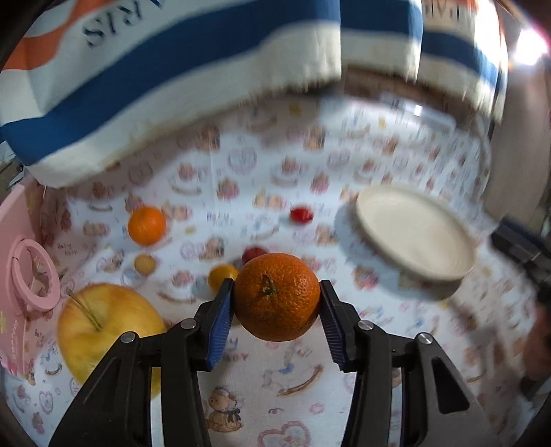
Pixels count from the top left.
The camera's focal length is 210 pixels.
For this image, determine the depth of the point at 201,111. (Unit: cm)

approximately 16.7 centimeters

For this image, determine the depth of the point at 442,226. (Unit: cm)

approximately 26.1 centimeters

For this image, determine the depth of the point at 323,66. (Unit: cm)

approximately 12.2 centimeters

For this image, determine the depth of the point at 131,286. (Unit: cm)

approximately 18.3 centimeters

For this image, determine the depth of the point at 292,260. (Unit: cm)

approximately 11.5 centimeters

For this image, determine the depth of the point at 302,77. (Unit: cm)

approximately 12.5 centimeters

